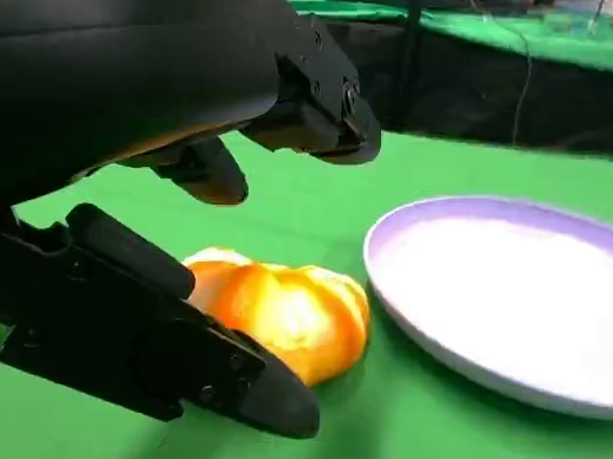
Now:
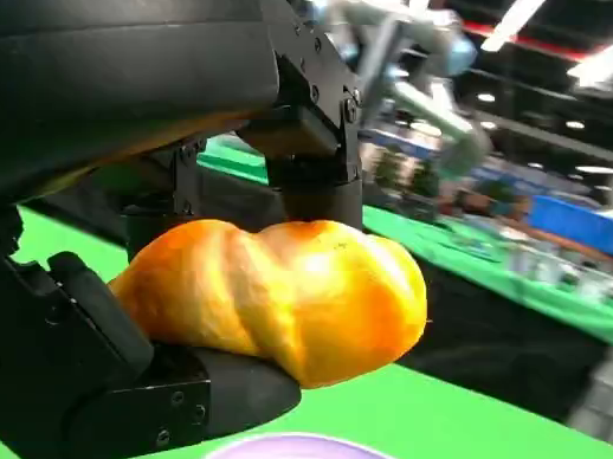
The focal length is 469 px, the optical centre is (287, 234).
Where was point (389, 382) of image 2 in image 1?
[510, 163]
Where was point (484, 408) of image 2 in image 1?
[609, 170]
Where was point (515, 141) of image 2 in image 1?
out of view
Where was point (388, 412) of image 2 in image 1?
[516, 184]
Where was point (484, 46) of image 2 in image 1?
out of view
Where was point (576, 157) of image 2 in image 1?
out of view
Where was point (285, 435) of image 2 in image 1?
[437, 199]
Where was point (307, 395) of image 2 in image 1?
[437, 182]
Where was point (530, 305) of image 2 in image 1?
out of view
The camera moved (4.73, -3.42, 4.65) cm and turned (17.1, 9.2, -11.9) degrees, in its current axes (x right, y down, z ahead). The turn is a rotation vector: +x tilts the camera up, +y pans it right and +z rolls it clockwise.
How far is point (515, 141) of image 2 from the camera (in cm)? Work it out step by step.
Same point in image 1: out of view, so can't triangulate
Depth ≈ 515.8 cm
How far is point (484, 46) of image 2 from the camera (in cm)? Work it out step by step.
Same point in image 1: out of view, so can't triangulate
Depth ≈ 512.8 cm
